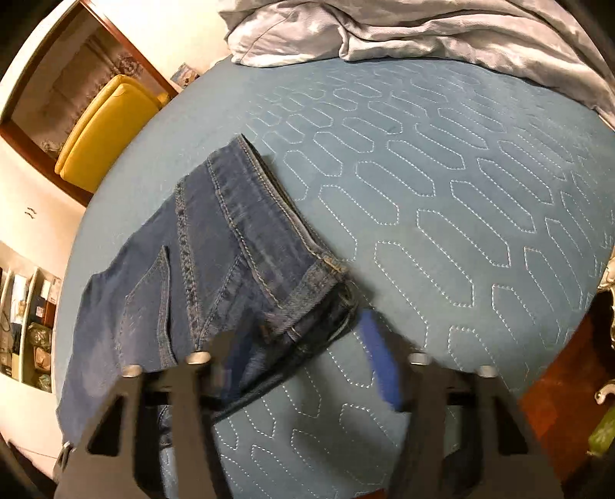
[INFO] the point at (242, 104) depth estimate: 35.0 cm
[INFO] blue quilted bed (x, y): (442, 200)
